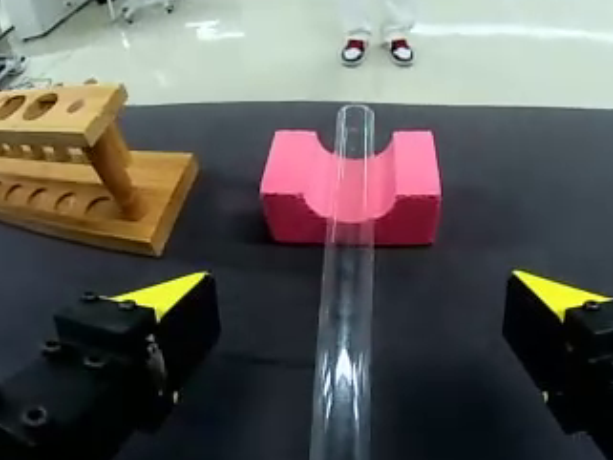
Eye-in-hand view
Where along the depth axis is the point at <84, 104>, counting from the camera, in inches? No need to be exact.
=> 6 inches
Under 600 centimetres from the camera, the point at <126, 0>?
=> yes
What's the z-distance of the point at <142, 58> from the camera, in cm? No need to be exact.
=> 211 centimetres
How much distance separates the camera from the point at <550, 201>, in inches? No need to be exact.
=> 8 inches
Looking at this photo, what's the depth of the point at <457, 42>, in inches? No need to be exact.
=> 71 inches
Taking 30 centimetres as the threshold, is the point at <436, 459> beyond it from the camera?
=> no
